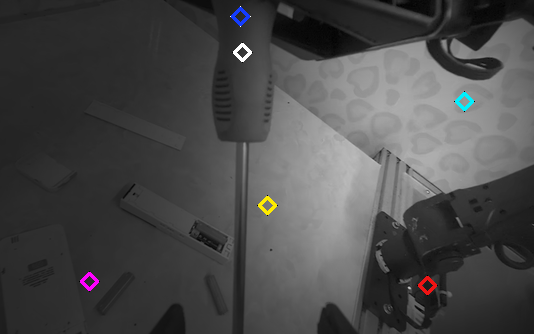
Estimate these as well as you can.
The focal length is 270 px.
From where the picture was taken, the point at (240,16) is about 84 mm away.
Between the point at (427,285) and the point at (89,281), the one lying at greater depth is the point at (427,285).
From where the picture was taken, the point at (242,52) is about 88 mm away.
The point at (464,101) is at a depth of 603 mm.
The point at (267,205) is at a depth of 440 mm.
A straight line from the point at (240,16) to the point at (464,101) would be 682 mm long.
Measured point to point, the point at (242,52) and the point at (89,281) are 301 mm apart.
